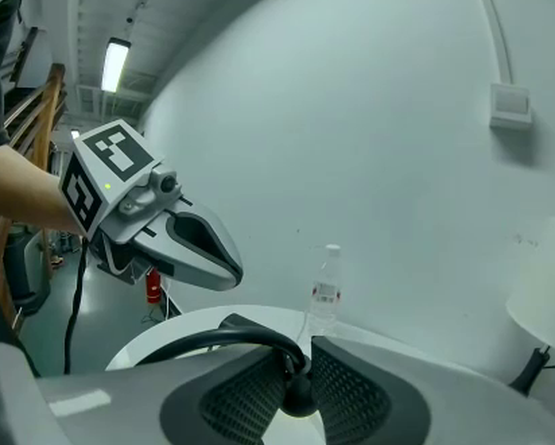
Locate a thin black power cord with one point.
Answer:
(229, 336)

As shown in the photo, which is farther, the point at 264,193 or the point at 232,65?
the point at 232,65

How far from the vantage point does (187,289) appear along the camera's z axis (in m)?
1.35

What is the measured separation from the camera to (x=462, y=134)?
309 mm

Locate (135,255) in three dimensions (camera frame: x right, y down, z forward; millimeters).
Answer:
(-128, 27, 165)

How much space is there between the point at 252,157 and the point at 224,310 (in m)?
0.56

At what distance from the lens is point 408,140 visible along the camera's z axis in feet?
1.30

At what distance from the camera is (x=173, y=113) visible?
160.9 cm

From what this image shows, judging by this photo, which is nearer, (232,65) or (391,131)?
(391,131)

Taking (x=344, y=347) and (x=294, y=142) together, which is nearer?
(x=344, y=347)

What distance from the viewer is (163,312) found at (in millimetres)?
1651

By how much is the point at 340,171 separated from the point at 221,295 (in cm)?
83.1

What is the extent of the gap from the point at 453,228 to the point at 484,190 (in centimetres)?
10.2

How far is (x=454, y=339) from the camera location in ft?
1.01

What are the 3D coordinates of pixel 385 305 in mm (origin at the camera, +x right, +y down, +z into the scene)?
(265, 204, 432)

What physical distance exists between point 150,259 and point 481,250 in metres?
0.53

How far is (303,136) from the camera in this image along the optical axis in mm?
613

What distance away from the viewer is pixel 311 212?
59.3 centimetres
